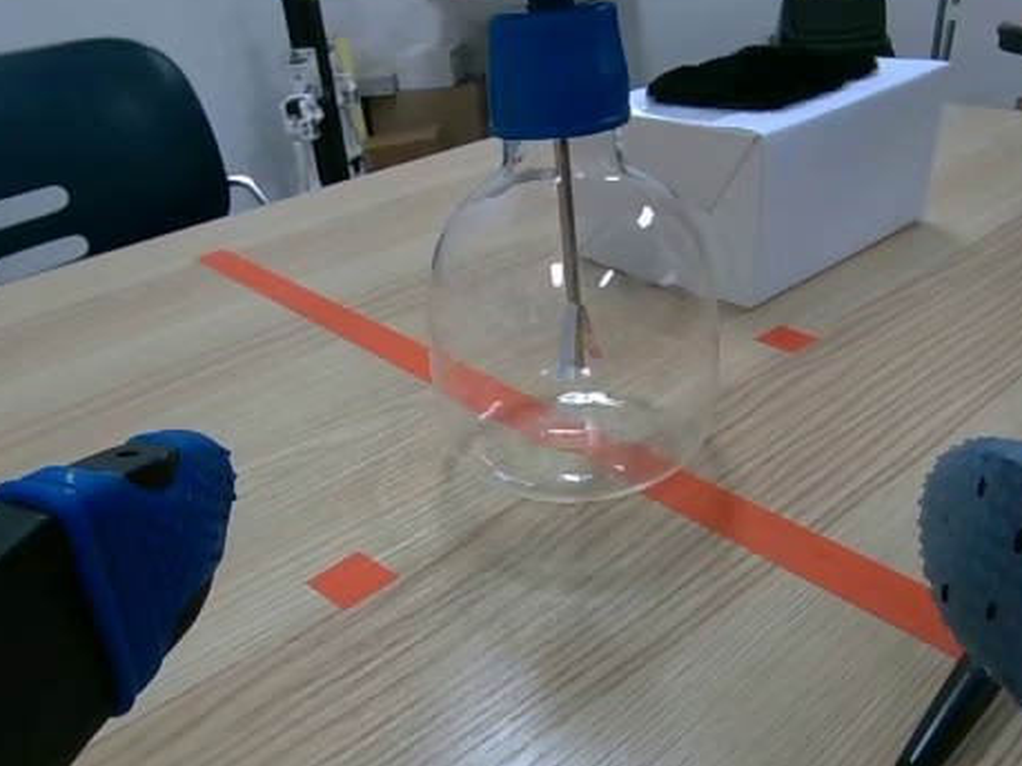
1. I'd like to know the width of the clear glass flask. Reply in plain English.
Probably around 8.7 centimetres.
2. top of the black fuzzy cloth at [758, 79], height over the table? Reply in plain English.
It reaches 8.9 centimetres.
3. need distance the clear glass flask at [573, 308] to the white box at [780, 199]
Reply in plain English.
approx 18.5 centimetres
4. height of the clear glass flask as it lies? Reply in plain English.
It stands 10.6 centimetres high.
